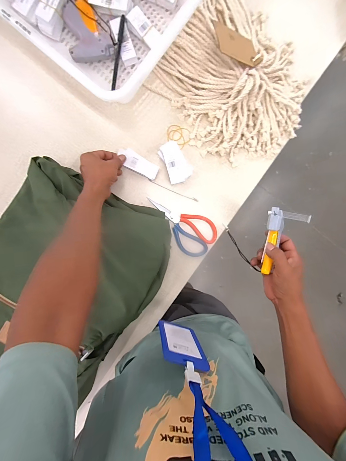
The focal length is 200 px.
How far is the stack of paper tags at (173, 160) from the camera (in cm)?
47.1
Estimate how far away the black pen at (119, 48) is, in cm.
44.0
